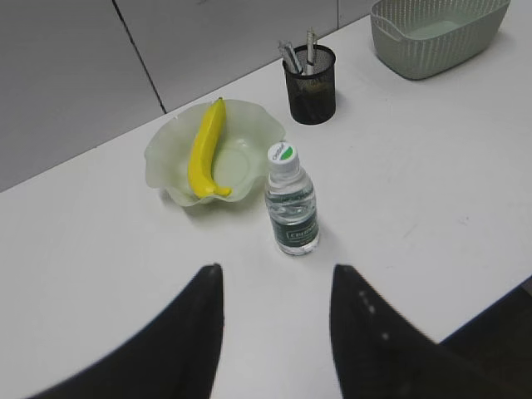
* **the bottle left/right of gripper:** right
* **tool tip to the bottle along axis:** 0.31 m
